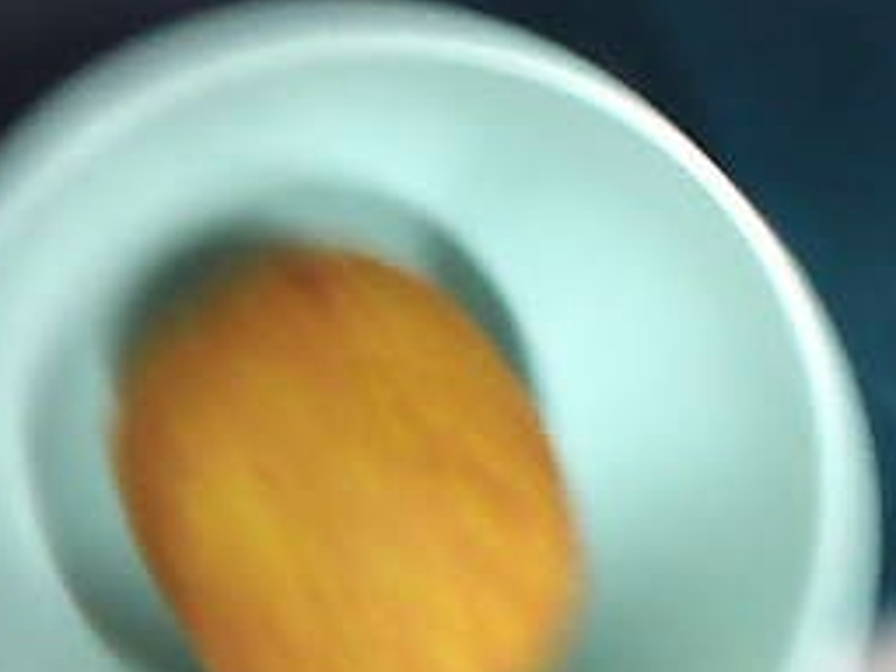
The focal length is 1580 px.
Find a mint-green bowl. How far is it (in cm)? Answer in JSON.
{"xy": [418, 134], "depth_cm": 22.4}
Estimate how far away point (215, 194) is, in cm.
22.1
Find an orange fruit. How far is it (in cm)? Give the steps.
Location: (337, 470)
Edges: (168, 600), (537, 415)
Size in pixels = sqrt((537 - 168)^2 + (600 - 415)^2) = 413 px
Actual size: about 5.7 cm
Distance from the camera = focal length * actual size / size in pixels = 1580 * 5.7 / 413 = 21.8 cm
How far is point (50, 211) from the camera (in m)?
0.200
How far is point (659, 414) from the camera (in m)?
0.241
